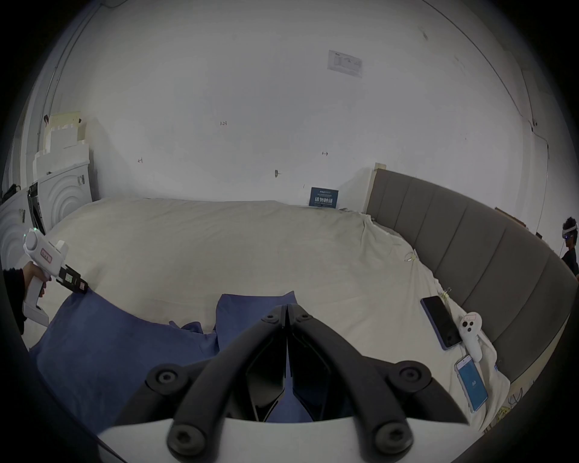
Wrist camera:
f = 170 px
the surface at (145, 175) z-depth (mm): 875
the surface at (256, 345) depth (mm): 63
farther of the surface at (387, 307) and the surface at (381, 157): surface at (381, 157)
